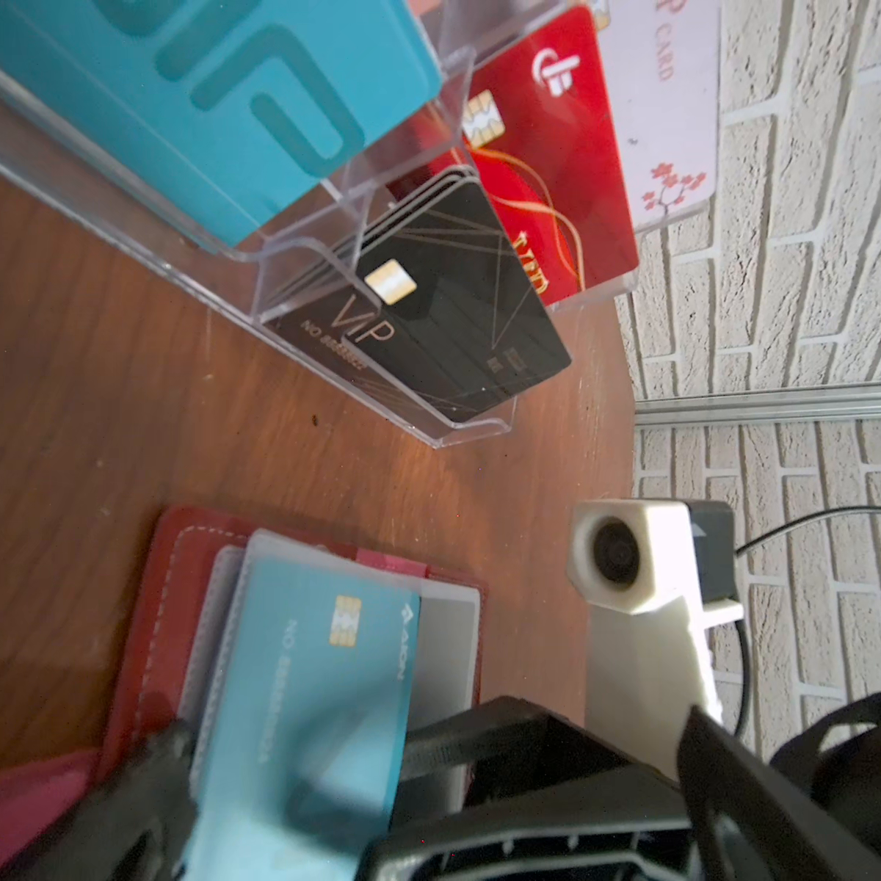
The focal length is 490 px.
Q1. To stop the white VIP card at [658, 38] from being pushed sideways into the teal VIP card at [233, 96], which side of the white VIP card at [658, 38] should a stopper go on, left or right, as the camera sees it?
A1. left

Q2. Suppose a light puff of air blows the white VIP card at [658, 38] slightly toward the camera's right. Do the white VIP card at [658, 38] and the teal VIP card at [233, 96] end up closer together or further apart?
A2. further apart

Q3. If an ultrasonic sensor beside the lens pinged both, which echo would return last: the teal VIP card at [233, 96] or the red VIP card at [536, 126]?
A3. the red VIP card

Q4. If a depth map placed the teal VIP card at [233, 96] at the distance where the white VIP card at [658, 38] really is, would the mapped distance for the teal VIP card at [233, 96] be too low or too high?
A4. too high

